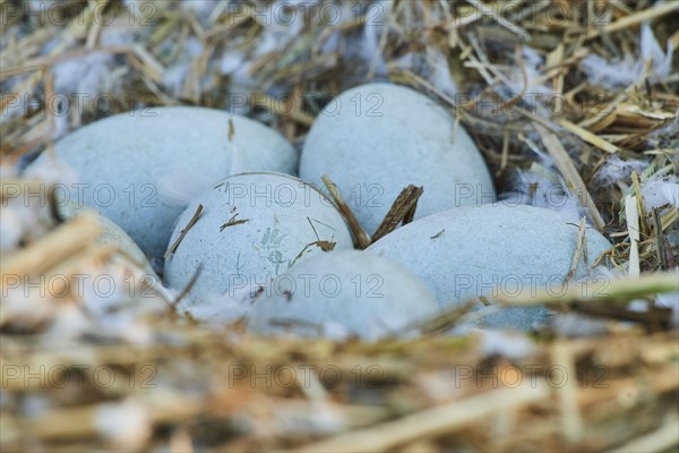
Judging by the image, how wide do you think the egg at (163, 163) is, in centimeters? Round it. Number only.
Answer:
6
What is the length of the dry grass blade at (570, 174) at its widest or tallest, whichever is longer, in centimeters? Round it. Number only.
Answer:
5
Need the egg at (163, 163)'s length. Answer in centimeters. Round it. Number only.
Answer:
10
